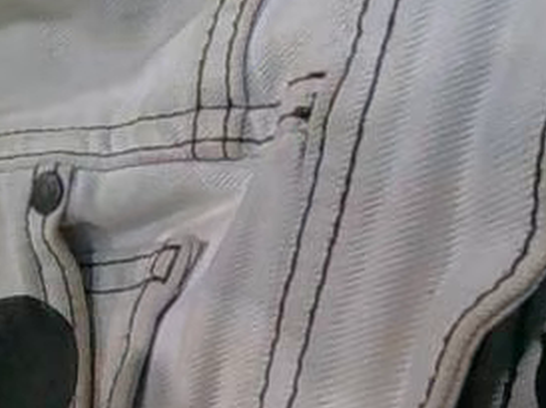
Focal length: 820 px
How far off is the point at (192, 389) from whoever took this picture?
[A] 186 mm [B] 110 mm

B

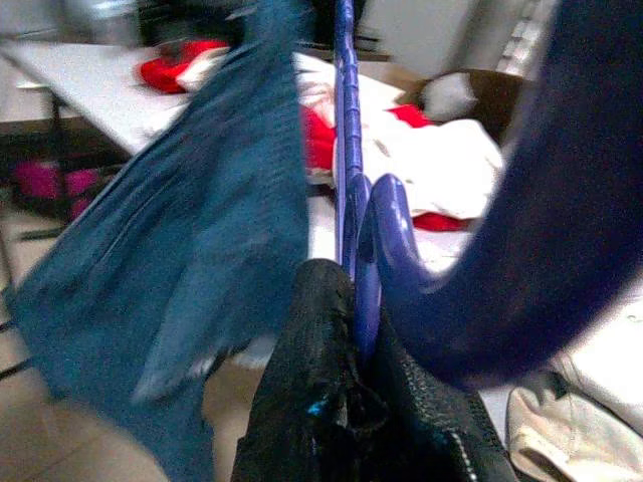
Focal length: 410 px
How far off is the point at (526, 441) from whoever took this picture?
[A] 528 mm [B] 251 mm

B

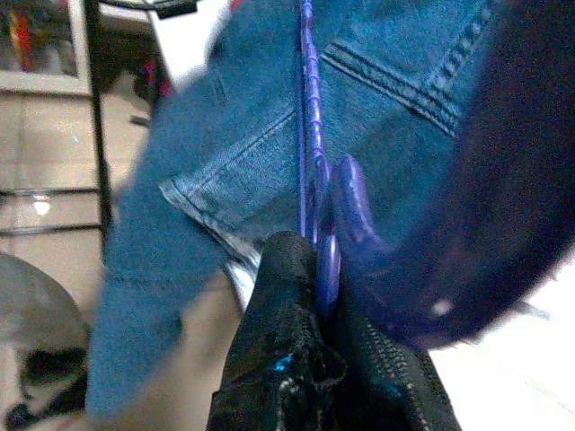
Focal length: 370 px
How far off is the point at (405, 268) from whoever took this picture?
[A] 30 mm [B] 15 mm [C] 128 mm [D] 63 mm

D

